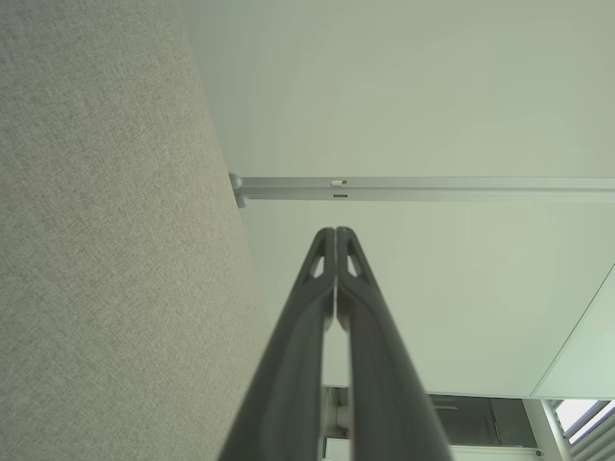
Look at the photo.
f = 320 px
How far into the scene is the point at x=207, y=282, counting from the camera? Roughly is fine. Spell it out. Thirty-five centimetres
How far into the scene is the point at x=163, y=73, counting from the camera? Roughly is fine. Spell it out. Twenty-seven centimetres
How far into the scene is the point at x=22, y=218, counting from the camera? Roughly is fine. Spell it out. Sixteen centimetres
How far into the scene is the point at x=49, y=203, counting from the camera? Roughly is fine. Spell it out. Seventeen centimetres
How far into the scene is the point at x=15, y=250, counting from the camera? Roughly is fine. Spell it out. Sixteen centimetres
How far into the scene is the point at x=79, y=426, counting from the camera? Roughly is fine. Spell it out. Nineteen centimetres
